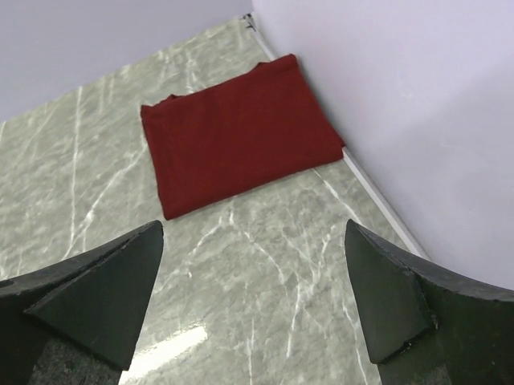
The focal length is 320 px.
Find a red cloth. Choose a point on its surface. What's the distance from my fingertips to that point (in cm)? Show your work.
Where the fingertips would meet: pixel (251, 230), depth ≈ 14.9 cm
Red cloth: pixel (223, 139), depth ≈ 46.6 cm
Ahead = object depth - fingertip depth = 46.6 - 14.9 = 31.7 cm
Right of the fingertips ≈ -5.3 cm
Down from the fingertips ≈ -9.4 cm
Straight-line distance = sqrt(ahead^2 + right^2 + down^2) = sqrt(31.7^2 + (-5.3)^2 + (-9.4)^2) = 33.5 cm
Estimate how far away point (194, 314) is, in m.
0.39
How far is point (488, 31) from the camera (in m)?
0.20
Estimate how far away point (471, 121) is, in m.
0.25
